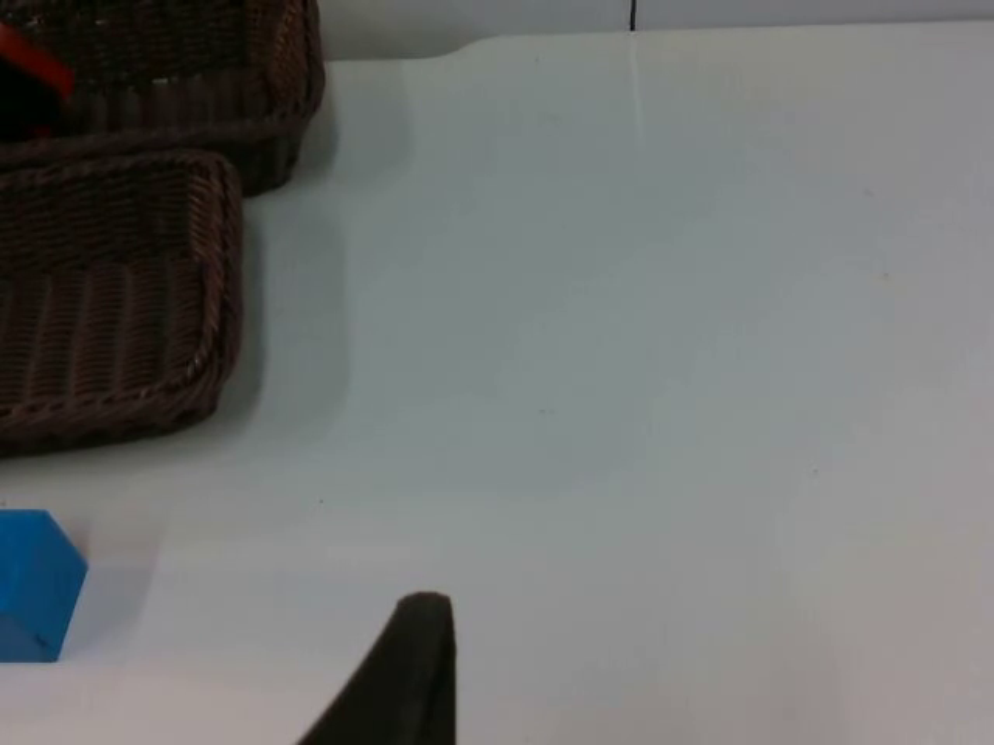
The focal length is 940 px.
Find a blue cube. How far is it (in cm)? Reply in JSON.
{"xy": [33, 582], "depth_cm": 39.7}
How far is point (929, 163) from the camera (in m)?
0.607
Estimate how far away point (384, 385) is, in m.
0.509
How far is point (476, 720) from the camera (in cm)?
39.0
